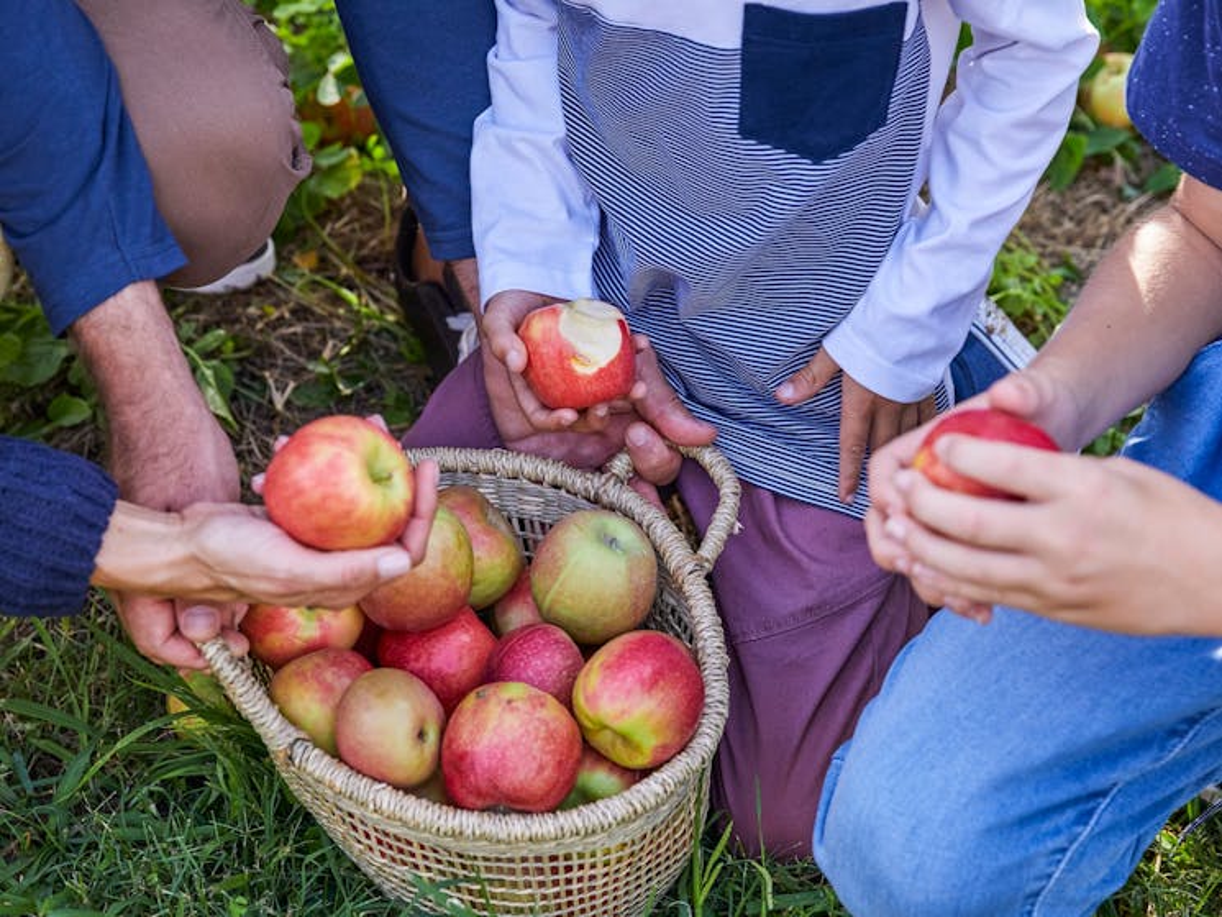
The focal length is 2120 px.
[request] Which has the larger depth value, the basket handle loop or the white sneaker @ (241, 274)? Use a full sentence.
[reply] Between the basket handle loop and the white sneaker @ (241, 274), the object deeper in the scene is the white sneaker.
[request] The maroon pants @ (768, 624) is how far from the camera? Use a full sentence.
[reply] The distance from the camera to the maroon pants @ (768, 624) is 119.0 centimeters.
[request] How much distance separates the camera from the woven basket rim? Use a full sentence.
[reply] The estimated depth of the woven basket rim from the camera is 100.4 centimeters.
